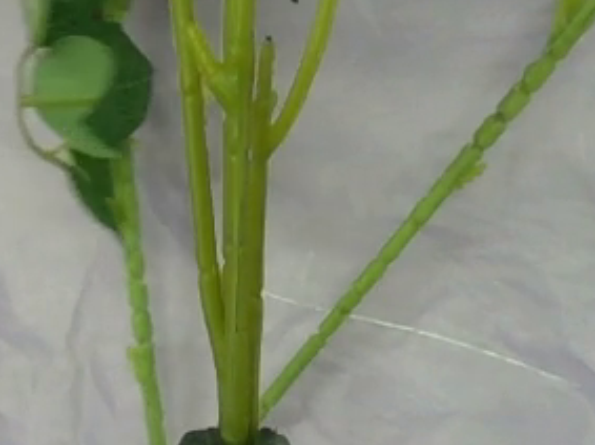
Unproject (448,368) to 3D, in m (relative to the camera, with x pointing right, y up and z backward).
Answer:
(0.043, -0.043, -0.264)

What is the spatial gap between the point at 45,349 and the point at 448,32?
155 millimetres

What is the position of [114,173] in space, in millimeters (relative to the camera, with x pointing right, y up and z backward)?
(-51, 13, -256)

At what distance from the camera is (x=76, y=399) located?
0.284m

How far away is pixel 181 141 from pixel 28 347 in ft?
0.270

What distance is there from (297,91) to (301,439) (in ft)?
0.336

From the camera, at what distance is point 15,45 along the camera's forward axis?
0.962 feet

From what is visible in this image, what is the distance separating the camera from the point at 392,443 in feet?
0.871

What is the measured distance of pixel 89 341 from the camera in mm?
284

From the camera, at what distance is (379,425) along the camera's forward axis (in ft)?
0.876

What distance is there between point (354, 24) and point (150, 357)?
0.381 feet

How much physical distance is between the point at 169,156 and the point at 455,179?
0.087 metres

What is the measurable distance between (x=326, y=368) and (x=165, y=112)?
9.2cm

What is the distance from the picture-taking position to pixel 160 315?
11.01 inches

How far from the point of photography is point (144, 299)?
0.921 ft

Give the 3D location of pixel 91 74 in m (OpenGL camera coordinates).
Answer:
(-0.050, 0.035, -0.225)

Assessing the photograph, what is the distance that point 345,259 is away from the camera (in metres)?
0.271

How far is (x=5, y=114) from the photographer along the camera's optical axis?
29.3 centimetres
